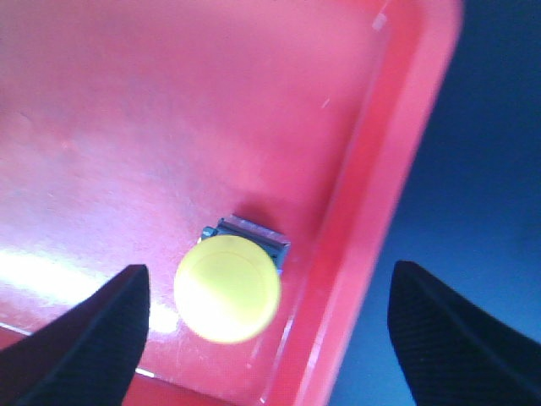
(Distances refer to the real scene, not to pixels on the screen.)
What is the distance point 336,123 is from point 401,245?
0.240 ft

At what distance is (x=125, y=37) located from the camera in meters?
0.223

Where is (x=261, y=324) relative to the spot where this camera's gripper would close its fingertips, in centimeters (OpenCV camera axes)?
(-0.3, 1.8, 3.0)

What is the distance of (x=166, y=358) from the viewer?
0.757 feet

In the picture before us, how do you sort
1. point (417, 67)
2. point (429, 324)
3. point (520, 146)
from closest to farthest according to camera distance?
1. point (429, 324)
2. point (417, 67)
3. point (520, 146)

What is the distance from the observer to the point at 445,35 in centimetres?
18.5

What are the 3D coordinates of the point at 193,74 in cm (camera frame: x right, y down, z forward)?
(-4.0, -6.1, 22.3)

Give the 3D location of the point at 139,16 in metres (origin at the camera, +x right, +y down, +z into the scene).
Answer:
(-0.069, -0.092, 0.223)

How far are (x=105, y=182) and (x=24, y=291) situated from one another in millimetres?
76

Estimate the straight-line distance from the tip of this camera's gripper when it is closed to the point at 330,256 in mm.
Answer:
94

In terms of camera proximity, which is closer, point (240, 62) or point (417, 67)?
point (417, 67)

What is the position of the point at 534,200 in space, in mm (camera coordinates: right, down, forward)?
(137, 5, 218)

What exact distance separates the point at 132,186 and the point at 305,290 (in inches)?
4.29

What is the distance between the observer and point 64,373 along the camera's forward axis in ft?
0.235

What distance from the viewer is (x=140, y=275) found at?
0.108m

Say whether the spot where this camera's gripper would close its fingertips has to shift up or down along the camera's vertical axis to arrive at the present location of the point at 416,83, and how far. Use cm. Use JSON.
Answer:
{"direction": "up", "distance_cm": 7.8}

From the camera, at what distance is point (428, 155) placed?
22.0cm

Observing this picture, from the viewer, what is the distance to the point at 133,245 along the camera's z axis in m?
0.228

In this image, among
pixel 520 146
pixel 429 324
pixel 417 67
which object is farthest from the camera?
pixel 520 146

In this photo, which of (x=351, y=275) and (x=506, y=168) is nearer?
(x=351, y=275)

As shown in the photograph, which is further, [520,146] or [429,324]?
[520,146]

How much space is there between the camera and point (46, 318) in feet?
0.764

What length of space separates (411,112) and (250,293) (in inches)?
4.24

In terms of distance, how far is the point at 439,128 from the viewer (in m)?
0.219

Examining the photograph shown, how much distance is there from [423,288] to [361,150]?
0.124 m

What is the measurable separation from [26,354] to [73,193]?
0.170 meters

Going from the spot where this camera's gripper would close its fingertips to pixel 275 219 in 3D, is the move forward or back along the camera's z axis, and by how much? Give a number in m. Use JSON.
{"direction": "forward", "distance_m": 0.104}
